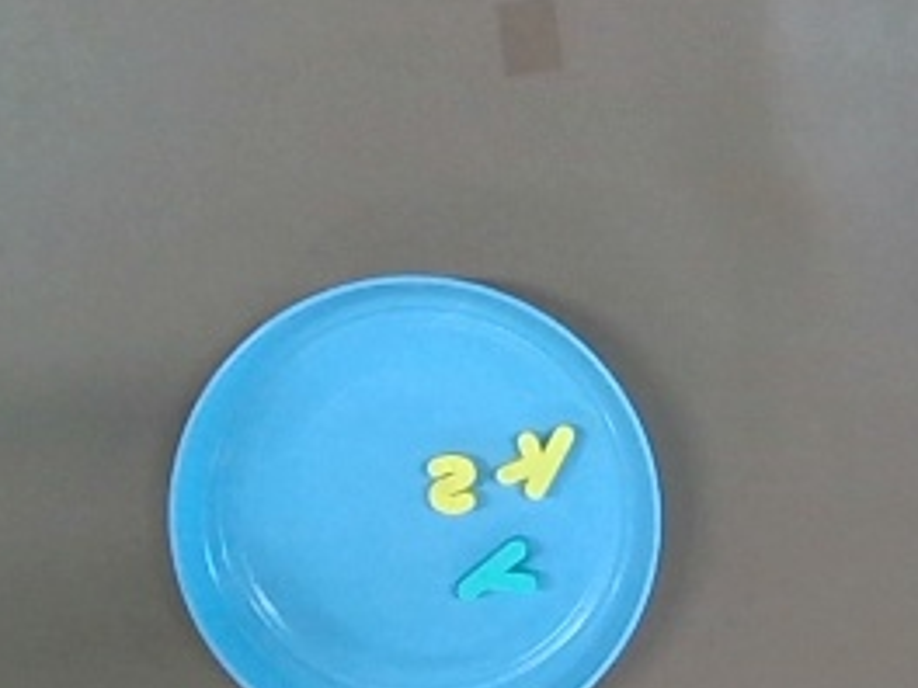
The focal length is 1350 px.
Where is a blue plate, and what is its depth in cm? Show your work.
Pixel: (412, 564)
Edges: (172, 517), (658, 517)
Apparent size = 658 - 172 = 486 px
True size ≈ 19.7 cm
Depth = focal length × true size / apparent size = 1350 × 19.7 / 486 = 54.7 cm
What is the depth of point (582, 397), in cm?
55.5
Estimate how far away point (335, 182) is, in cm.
55.3
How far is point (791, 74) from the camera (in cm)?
55.2
